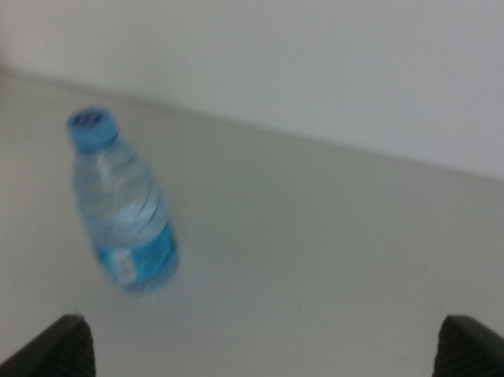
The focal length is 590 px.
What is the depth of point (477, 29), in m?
0.463
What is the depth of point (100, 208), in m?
0.424
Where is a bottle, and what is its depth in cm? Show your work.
Pixel: (124, 212)
Edges: (79, 212), (158, 184)
Apparent span = sqrt((158 - 79)**2 + (212 - 184)**2) = 84 px
Physical span ~ 6.2 cm
Distance = focal length * physical span / apparent span = 590 * 6.2 / 84 = 43.5 cm
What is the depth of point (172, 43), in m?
0.611
